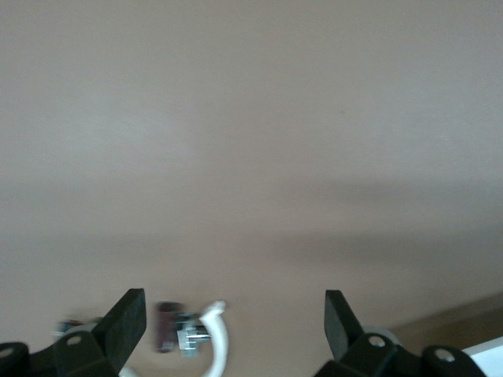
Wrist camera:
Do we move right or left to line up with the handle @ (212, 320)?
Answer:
left
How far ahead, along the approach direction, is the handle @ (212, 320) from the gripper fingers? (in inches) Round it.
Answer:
around 9 inches
